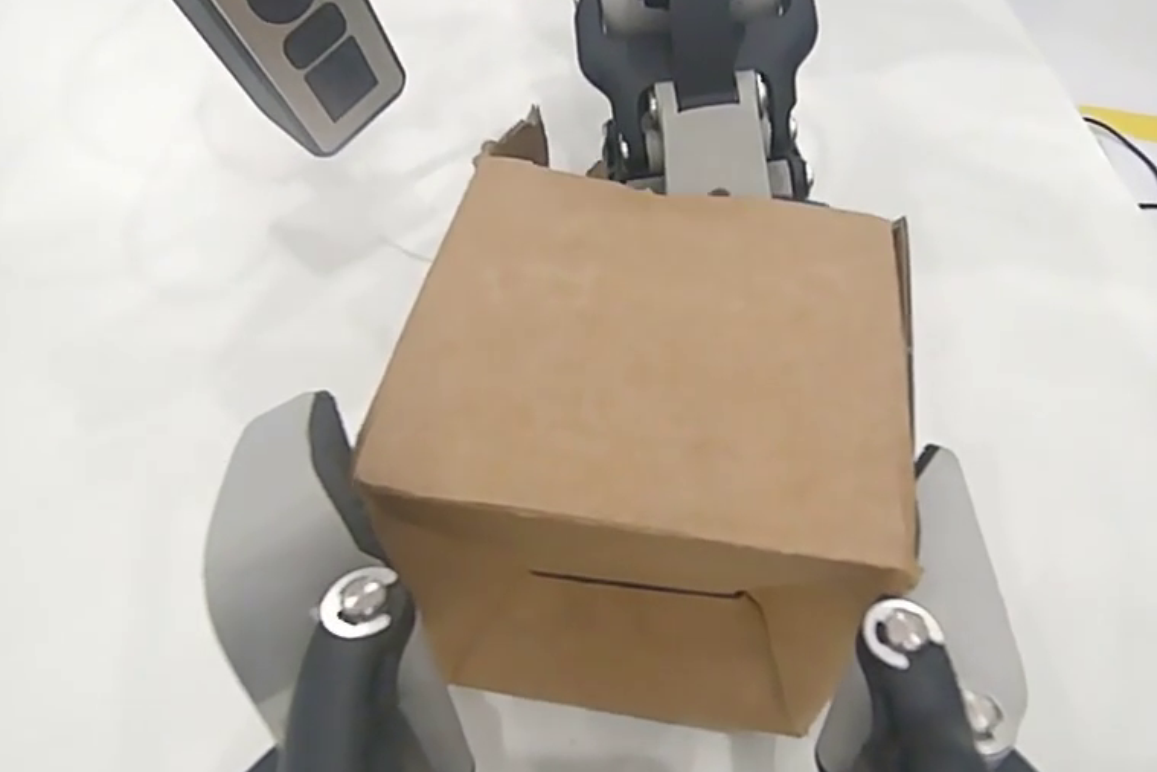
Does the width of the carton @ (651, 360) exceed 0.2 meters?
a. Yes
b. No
b

